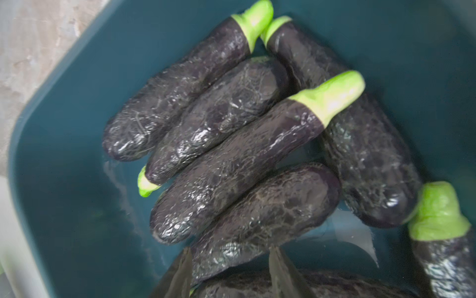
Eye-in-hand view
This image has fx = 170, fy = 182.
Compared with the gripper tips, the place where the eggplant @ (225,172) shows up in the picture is higher.
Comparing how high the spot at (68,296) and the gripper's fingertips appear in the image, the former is lower.
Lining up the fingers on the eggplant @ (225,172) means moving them 0.4 centimeters left and 3.2 centimeters up.
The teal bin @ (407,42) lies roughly 13.2 centimeters from the fingertips.
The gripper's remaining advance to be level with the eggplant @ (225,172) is 3.0 centimeters.
